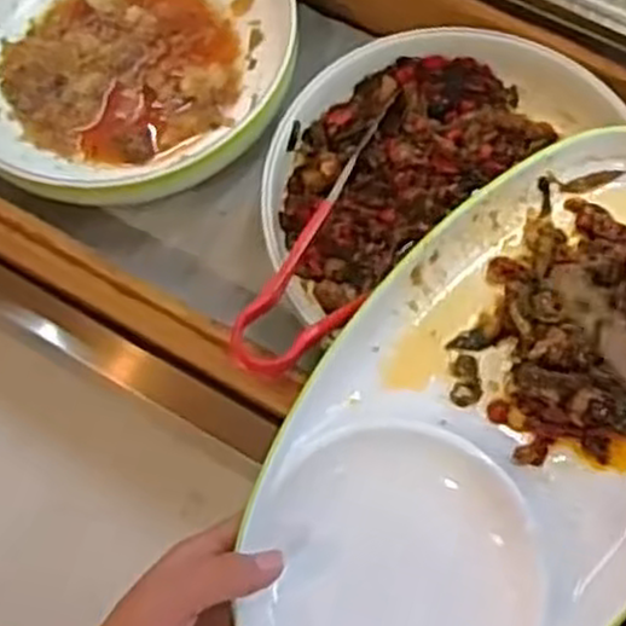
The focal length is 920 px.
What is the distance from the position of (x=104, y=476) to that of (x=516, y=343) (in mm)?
372

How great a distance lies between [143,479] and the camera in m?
0.748

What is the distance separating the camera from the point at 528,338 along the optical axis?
1.635 ft

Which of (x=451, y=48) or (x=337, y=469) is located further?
(x=451, y=48)

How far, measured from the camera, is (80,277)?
566mm

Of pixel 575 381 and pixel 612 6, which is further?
pixel 612 6

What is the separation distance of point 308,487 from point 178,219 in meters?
0.233

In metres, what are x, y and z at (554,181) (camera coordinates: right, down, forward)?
(0.143, -0.078, 0.536)

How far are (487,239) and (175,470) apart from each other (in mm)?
356

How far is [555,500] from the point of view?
479 mm

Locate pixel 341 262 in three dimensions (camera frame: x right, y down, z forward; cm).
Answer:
(1.8, -3.2, 58.4)

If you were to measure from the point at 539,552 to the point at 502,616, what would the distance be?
0.118 feet

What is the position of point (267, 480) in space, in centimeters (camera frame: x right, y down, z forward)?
(-2.3, 8.4, 47.9)

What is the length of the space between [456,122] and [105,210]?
9.60 inches

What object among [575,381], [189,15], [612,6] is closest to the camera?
[575,381]

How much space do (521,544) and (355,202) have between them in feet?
0.773

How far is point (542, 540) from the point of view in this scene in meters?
0.471

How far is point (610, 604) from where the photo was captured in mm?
457

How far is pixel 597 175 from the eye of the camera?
1.772 ft

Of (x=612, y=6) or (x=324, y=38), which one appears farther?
(x=324, y=38)

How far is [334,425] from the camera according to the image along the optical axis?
0.491m

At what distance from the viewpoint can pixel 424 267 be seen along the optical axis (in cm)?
52.1

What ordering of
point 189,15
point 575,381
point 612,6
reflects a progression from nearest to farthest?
point 575,381
point 612,6
point 189,15
